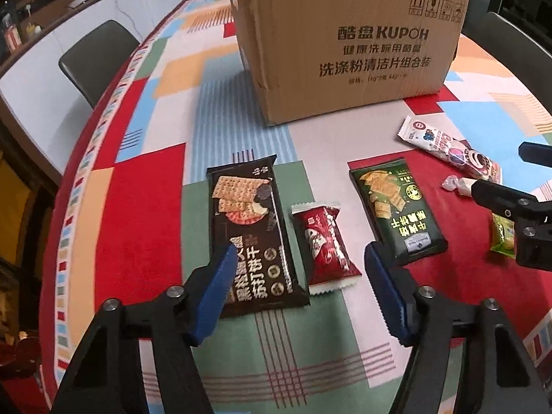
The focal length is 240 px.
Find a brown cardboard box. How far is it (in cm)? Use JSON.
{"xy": [332, 34], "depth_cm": 16.4}
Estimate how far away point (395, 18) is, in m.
0.161
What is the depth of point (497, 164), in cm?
19.3
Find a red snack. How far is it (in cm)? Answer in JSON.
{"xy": [334, 271], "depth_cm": 14.3}
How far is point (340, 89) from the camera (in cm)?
21.6
